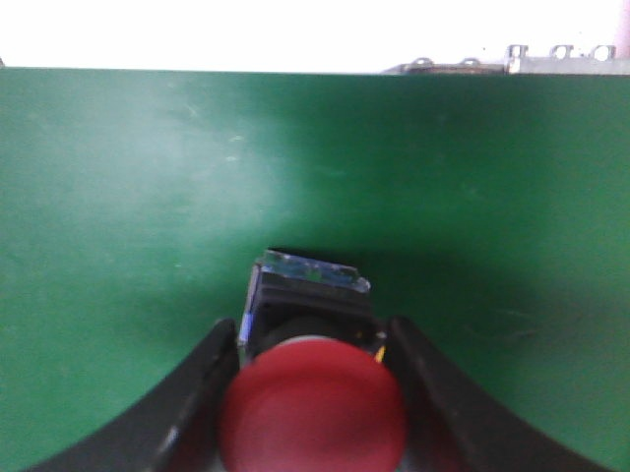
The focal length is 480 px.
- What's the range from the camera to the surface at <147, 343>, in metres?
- Approximately 0.173 m.
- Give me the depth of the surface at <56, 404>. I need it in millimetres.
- Approximately 178 mm.
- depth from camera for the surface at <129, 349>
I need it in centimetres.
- Approximately 17.4 cm.
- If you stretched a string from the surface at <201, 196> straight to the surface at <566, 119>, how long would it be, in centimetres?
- Approximately 12.3 cm.
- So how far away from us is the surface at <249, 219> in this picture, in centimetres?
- Approximately 16.4 cm.
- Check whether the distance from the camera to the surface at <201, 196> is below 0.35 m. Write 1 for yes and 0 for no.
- 1
